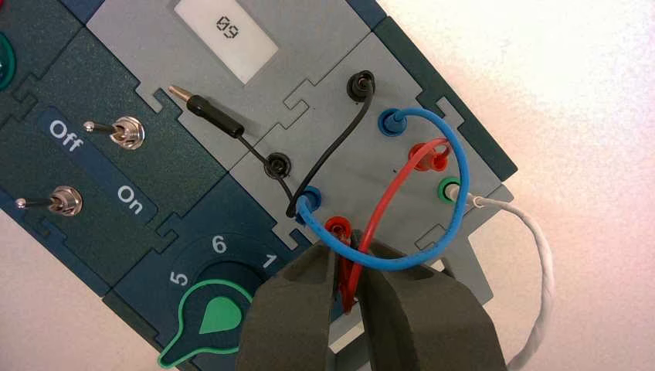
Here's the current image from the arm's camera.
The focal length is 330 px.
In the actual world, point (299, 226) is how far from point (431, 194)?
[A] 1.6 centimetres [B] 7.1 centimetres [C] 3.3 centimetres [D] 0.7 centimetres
[B]

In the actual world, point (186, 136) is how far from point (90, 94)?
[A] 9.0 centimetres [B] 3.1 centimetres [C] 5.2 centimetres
[C]

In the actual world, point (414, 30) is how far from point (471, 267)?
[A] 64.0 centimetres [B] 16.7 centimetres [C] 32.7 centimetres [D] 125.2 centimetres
[B]

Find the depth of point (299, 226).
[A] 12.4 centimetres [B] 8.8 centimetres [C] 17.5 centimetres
[C]

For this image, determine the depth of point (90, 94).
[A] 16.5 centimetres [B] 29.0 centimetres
[A]

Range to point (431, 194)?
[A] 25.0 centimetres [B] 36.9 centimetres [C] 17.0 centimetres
[C]

